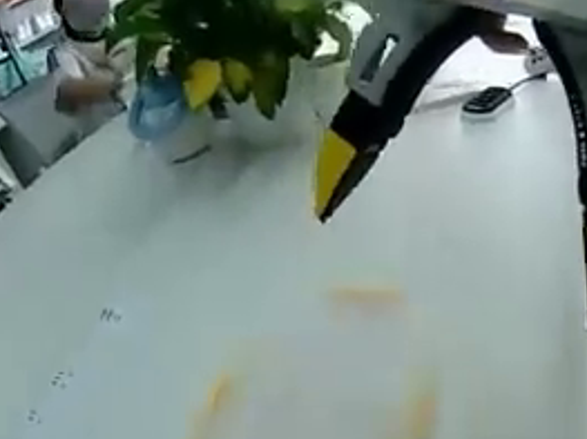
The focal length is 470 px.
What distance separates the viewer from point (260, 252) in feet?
1.585

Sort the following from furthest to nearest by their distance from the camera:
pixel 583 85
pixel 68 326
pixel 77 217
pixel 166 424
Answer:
pixel 77 217 > pixel 68 326 > pixel 166 424 > pixel 583 85

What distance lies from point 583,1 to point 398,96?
0.315ft

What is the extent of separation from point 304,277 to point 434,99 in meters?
0.440

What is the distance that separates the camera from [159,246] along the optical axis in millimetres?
552

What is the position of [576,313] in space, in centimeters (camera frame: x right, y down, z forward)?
(22.2, 6.2, 31.9)

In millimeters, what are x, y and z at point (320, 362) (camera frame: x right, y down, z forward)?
(20, 107, 343)

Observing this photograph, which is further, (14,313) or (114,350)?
(14,313)

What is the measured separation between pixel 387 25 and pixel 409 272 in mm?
254

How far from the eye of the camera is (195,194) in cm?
64.3

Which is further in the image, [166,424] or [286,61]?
[286,61]

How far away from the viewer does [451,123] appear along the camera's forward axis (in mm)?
653

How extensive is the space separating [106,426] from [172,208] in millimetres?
340

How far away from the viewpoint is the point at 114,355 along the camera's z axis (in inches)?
16.21

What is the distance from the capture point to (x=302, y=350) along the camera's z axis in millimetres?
357

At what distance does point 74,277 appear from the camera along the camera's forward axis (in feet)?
1.831

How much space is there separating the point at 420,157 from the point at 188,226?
11.73 inches

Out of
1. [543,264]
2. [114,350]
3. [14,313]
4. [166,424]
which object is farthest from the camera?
[14,313]

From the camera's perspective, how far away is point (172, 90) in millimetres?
706

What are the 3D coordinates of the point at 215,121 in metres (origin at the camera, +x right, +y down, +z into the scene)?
(-0.128, -0.167, 0.771)

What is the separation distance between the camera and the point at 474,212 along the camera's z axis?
455 millimetres

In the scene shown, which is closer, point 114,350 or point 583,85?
point 583,85

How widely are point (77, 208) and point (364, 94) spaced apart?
2.224ft
